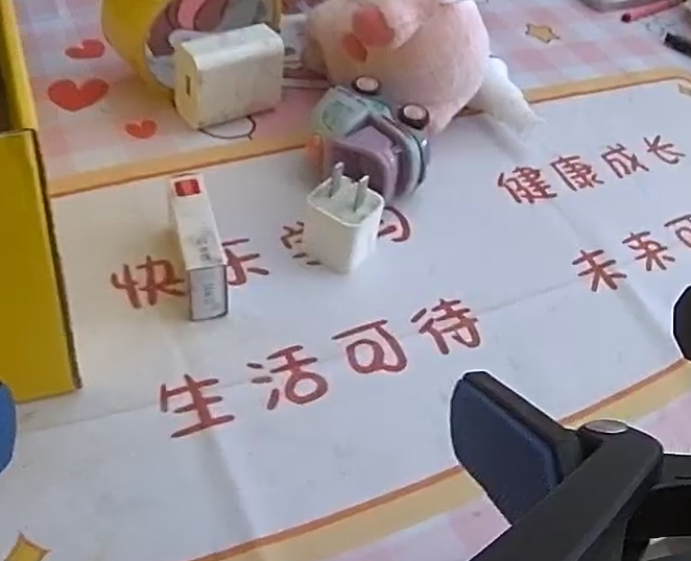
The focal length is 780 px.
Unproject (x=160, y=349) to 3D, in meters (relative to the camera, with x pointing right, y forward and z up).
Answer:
(-0.069, 0.289, -0.027)

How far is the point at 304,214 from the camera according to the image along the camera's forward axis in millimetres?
323

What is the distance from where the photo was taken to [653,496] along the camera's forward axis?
9.1cm

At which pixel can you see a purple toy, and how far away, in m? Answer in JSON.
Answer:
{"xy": [375, 139], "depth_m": 0.343}

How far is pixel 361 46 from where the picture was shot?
14.70 inches

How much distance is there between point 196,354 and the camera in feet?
0.954

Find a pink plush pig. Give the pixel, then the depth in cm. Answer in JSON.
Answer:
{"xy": [406, 34], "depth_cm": 35.3}

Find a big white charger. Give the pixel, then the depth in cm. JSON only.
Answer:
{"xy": [234, 76], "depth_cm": 37.3}

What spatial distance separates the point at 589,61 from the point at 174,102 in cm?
28.5

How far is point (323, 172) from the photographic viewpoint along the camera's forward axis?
0.377m

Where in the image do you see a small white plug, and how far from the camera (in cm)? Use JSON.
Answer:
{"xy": [343, 222], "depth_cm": 31.4}

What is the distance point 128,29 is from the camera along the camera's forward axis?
362mm

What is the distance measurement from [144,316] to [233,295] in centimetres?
3.7

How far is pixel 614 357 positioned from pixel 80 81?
1.019ft

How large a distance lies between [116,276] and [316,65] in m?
0.174

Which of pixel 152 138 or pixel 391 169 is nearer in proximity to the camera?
pixel 391 169

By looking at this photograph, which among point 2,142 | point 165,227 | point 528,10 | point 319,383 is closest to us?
point 2,142

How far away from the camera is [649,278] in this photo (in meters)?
0.356

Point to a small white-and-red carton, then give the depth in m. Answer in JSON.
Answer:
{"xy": [197, 248], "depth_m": 0.288}

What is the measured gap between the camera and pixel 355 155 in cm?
33.9

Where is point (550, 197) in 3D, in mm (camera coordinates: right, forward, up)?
(105, 387, 40)

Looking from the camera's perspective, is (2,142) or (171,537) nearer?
(2,142)
